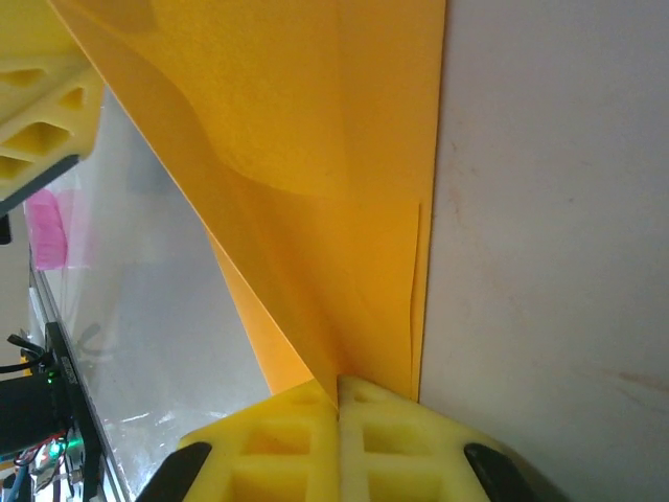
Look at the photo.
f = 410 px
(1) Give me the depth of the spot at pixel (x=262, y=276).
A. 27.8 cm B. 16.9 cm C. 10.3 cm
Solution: C
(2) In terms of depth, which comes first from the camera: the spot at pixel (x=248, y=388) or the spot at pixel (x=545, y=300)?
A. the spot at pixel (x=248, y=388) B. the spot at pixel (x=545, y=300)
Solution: B
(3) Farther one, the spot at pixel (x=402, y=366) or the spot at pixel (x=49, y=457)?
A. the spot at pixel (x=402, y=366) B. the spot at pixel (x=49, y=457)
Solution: B
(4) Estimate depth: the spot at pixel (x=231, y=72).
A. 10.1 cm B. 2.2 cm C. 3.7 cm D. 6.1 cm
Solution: A
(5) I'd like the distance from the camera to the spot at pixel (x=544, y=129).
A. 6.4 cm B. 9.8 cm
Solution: A
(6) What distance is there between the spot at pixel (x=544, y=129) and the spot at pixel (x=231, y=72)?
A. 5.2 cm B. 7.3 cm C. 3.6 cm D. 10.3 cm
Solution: B
